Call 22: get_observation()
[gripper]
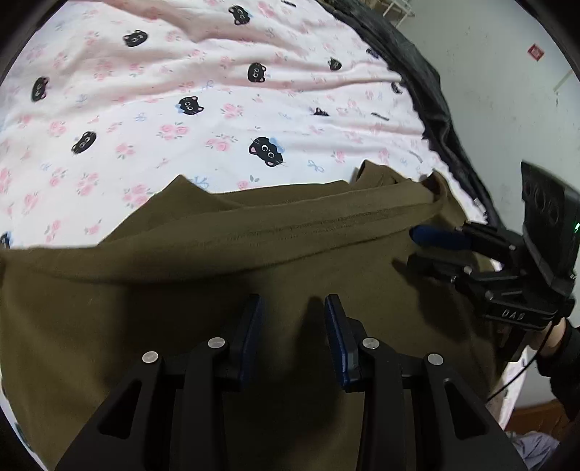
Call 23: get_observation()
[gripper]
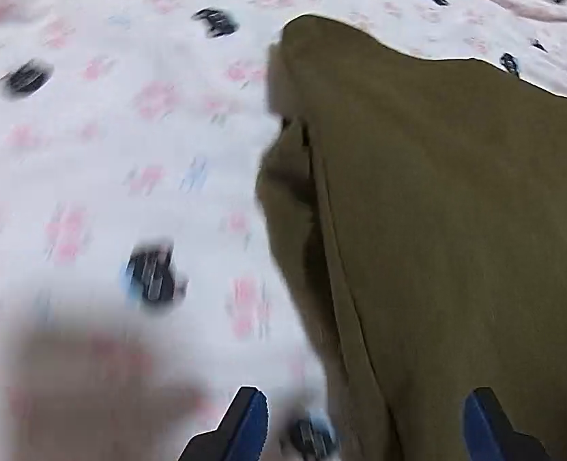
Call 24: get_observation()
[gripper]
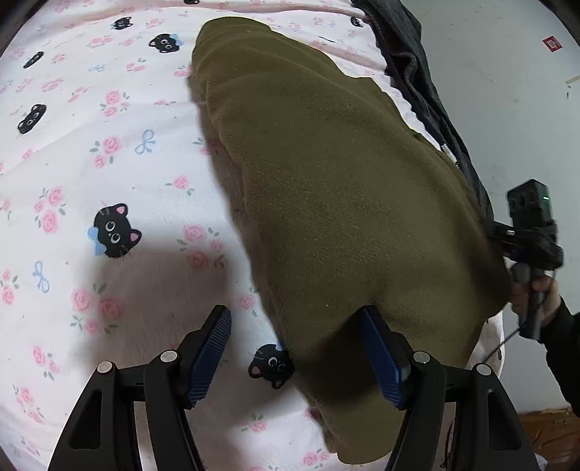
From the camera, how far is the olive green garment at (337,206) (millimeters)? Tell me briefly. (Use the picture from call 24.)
That's 115 mm.
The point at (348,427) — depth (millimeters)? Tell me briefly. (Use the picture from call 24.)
It's 102 mm away.
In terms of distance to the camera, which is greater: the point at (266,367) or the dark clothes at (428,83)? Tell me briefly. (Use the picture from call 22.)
The dark clothes at (428,83) is further.
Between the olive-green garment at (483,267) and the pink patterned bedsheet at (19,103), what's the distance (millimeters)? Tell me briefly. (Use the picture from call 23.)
~280 mm
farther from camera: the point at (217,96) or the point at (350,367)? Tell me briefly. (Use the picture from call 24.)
The point at (217,96) is the more distant one.
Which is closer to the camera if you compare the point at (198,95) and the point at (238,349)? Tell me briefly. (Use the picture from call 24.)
The point at (238,349) is nearer the lens.
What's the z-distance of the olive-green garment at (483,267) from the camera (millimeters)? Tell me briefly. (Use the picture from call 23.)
Estimated at 211 mm.
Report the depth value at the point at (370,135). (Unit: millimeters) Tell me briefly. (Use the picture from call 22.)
About 282 mm from the camera.
